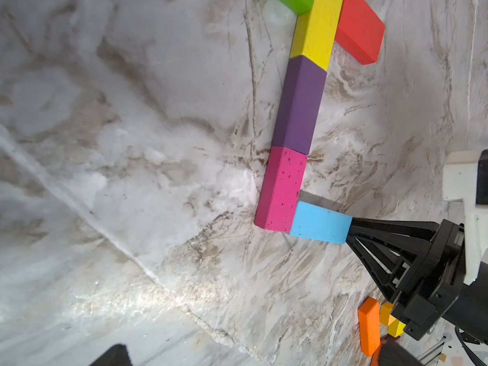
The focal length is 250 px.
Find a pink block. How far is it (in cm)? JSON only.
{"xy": [282, 178], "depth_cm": 19.1}
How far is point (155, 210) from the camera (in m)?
0.154
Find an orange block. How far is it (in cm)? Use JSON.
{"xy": [369, 312], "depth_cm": 33.5}
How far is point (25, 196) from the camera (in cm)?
11.7
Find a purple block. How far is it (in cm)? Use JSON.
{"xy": [304, 82], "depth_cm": 18.3}
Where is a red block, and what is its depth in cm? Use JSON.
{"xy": [361, 28], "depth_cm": 20.6}
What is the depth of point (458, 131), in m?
0.422
